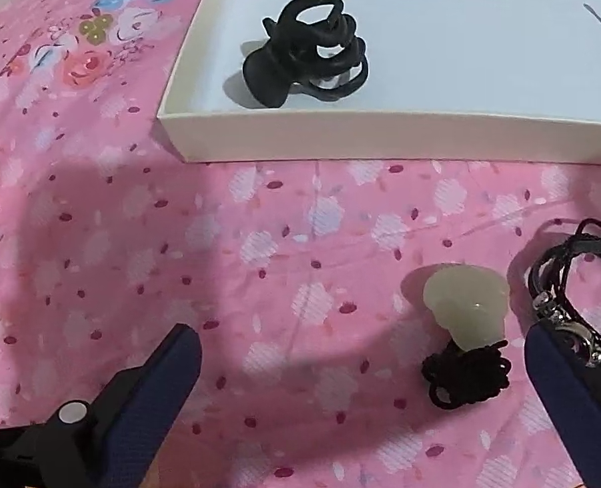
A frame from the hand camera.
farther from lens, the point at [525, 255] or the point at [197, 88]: The point at [197, 88].
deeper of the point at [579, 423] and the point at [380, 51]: The point at [380, 51].
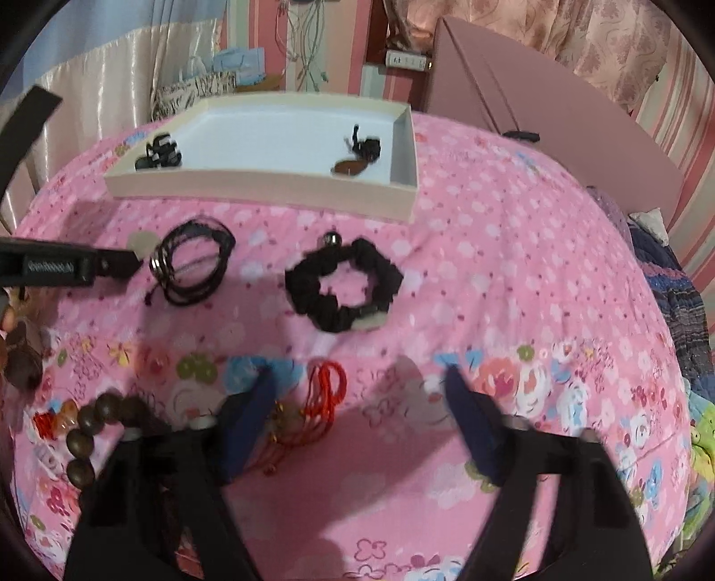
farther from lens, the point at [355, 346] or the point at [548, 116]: The point at [548, 116].
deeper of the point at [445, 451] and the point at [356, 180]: The point at [356, 180].
